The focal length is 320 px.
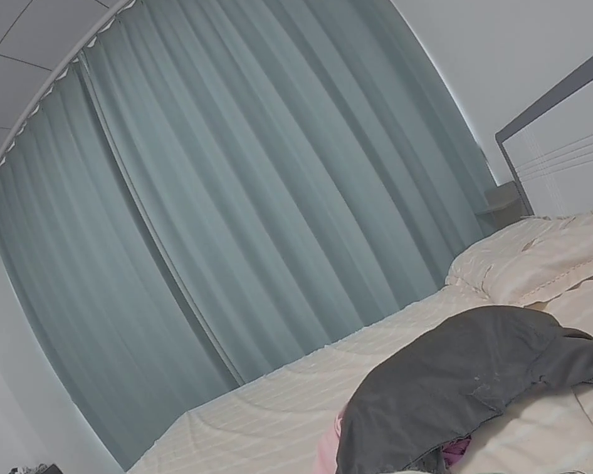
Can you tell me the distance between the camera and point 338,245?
1602 millimetres

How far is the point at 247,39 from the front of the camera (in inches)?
68.14

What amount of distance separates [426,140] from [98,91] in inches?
80.63

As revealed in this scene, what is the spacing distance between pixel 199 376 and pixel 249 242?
0.867m

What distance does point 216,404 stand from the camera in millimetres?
1355

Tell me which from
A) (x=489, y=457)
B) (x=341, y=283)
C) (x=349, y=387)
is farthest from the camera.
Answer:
(x=341, y=283)

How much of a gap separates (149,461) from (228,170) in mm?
1416

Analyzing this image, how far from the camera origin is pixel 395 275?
1534 millimetres

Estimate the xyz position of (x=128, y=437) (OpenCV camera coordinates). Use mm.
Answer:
(-1328, 1403, 2022)

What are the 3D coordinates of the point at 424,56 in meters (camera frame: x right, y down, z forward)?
(0.598, -0.946, 1.525)

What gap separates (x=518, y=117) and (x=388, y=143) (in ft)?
2.295

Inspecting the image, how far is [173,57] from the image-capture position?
1848 millimetres

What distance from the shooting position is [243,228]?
5.679 ft

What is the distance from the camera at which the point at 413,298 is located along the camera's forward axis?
1503 millimetres

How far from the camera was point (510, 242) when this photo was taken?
94.2 centimetres

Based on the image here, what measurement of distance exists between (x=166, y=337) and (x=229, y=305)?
19.26 inches

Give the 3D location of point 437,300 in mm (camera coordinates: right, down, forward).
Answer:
(489, 210, 1047)

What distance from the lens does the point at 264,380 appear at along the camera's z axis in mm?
1324

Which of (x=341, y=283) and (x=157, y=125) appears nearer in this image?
(x=341, y=283)

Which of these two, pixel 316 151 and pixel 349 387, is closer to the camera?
pixel 349 387

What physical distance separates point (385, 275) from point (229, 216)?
2.828 ft

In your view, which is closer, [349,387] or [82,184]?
[349,387]

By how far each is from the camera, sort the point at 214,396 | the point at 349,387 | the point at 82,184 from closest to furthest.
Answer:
the point at 349,387 < the point at 214,396 < the point at 82,184
